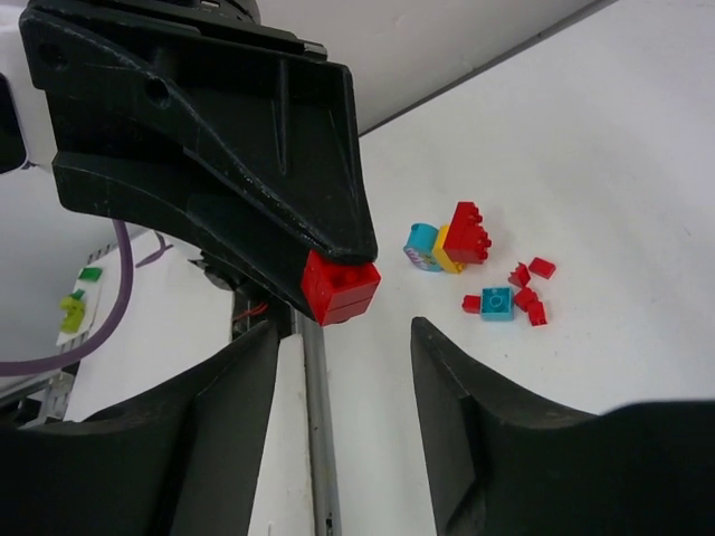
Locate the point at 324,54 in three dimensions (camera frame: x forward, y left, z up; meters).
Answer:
(0.167, 0.013, 0.082)

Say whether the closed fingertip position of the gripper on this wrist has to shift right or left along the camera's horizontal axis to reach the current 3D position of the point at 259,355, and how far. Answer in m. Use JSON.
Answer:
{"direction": "left", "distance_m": 0.021}

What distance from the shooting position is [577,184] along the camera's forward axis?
0.515m

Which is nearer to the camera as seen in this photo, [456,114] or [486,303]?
[486,303]

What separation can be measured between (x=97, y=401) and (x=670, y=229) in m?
0.870

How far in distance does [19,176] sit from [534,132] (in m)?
0.930

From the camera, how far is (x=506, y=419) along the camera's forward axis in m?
0.065

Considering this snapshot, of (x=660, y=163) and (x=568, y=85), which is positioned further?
(x=568, y=85)

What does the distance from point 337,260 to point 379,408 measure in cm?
40.6

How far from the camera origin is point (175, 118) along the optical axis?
136mm

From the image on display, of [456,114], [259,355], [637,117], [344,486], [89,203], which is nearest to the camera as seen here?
[259,355]

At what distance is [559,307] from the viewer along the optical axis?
17.87 inches

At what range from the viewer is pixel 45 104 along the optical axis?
0.523 feet

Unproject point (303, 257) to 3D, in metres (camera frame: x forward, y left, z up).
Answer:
(0.149, 0.019, 0.005)

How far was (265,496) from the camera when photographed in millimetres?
510

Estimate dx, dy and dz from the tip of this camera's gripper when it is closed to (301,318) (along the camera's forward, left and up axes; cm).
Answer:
(47.1, 7.7, -4.7)

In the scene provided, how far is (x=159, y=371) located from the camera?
71.4 centimetres

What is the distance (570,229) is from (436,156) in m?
0.236

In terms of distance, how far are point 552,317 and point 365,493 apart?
0.265m

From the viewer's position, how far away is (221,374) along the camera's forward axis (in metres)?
0.096

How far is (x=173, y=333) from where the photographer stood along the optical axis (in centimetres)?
74.3

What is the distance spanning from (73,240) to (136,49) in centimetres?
102.4

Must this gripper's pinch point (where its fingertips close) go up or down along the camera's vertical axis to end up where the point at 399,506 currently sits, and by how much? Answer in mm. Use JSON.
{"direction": "down", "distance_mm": 214}

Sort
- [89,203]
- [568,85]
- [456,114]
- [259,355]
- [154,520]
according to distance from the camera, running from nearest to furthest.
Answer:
[154,520] < [259,355] < [89,203] < [568,85] < [456,114]

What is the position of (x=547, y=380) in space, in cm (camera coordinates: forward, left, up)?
(42.5, -18.2, -10.5)

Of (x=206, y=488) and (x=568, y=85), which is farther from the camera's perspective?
(x=568, y=85)

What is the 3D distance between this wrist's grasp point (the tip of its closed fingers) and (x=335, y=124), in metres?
0.073
